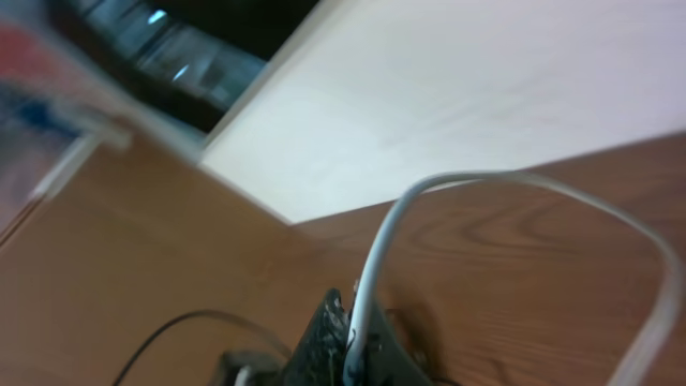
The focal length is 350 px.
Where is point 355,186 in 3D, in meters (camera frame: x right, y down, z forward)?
(0.034, -0.012, 0.779)

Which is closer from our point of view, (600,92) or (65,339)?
(600,92)

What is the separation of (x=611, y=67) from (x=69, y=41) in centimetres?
106.4

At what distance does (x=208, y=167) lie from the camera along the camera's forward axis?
3.300 ft

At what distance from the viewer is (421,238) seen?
24.57 inches

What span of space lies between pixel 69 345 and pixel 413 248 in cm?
80.0

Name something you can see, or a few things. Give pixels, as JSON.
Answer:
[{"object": "white cable", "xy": [386, 226]}]

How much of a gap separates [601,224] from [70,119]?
42.37 inches

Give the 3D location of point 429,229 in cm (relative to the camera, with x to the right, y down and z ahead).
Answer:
(16.0, 6.9, 62.2)

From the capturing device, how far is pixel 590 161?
45.8cm

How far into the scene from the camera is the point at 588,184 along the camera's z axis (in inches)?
17.27

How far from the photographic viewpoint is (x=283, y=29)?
0.57 metres

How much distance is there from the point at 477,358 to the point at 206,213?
79.8cm

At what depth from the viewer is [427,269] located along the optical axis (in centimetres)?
56.8

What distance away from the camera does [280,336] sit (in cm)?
80.0

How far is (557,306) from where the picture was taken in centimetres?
38.4

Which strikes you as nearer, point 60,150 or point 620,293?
point 620,293

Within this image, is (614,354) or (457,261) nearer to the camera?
(614,354)
